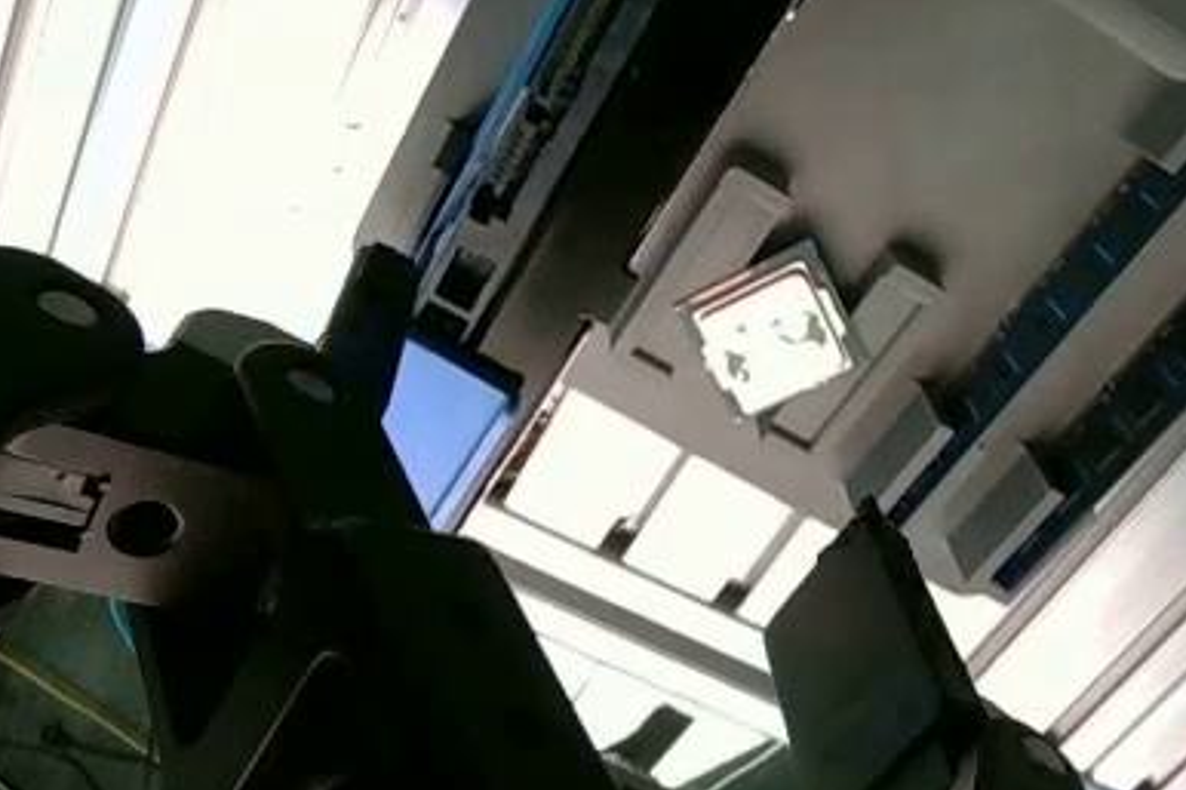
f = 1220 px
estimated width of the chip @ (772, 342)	37 mm
